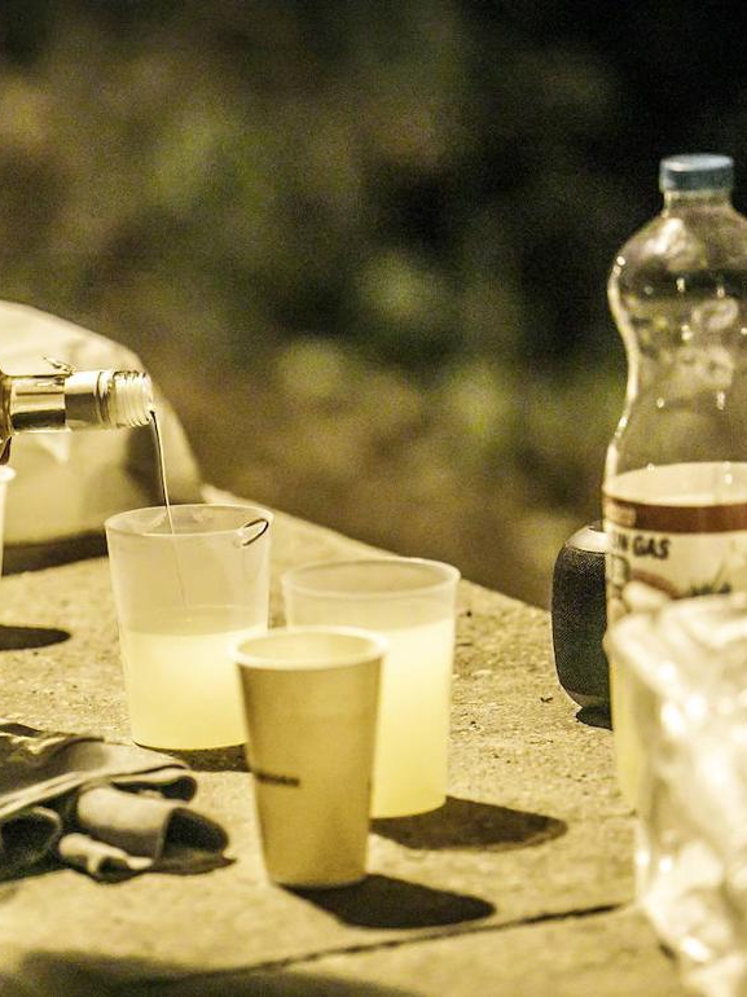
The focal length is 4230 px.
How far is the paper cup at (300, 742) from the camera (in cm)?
208.5
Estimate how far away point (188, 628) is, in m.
2.29
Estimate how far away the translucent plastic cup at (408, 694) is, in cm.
218.2
